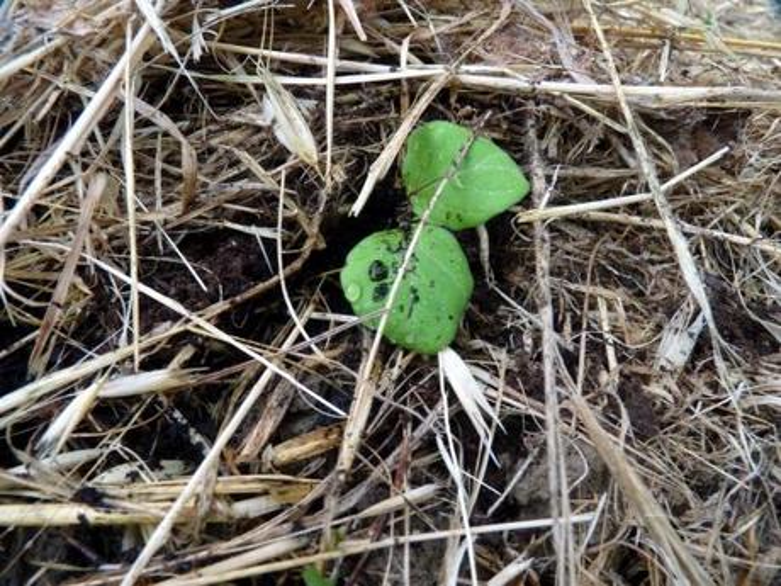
The physical width of the green seedling @ column 418, row 286 comes out to 3 cm.
Along its longest axis, the dried grass blade @ column 67, row 276 measures 4 cm.
